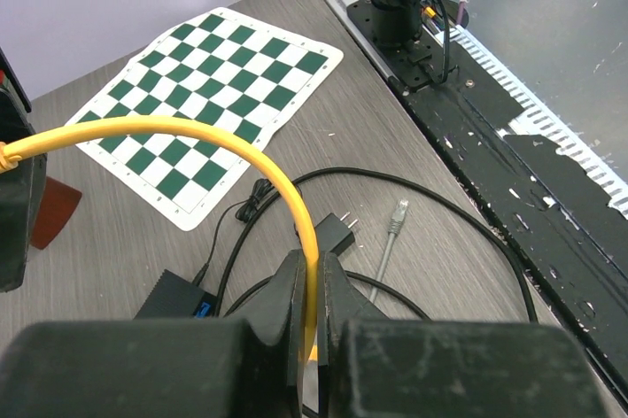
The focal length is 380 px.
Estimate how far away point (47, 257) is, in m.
0.506
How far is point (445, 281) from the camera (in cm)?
38.3
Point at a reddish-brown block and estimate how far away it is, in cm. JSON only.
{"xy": [55, 211], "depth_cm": 51.0}
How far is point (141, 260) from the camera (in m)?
0.471
